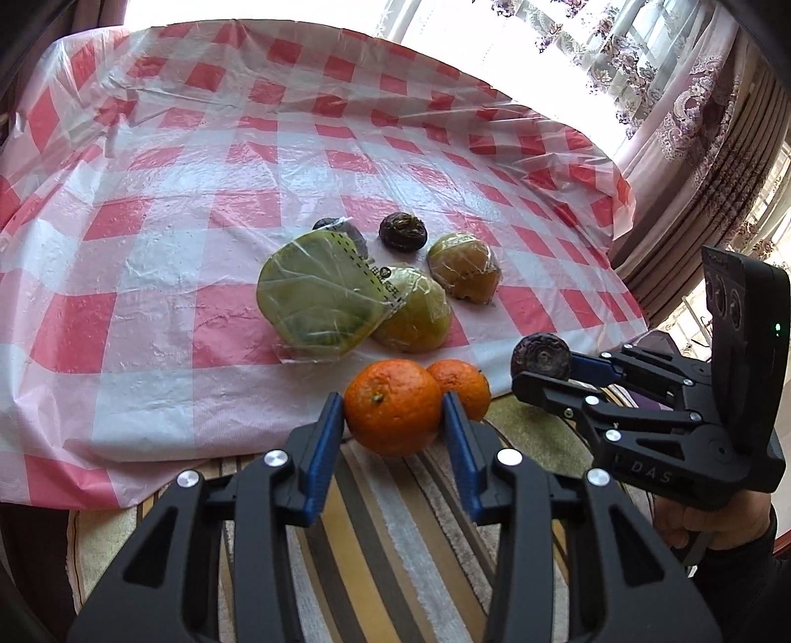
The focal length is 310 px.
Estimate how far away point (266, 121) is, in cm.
32.8
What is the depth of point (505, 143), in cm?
54.2
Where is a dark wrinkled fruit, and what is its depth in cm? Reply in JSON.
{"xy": [402, 231], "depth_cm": 22.4}
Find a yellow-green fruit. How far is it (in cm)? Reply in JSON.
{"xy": [418, 327], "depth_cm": 17.2}
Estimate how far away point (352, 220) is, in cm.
24.0
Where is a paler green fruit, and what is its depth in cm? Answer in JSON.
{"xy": [320, 296], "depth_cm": 13.7}
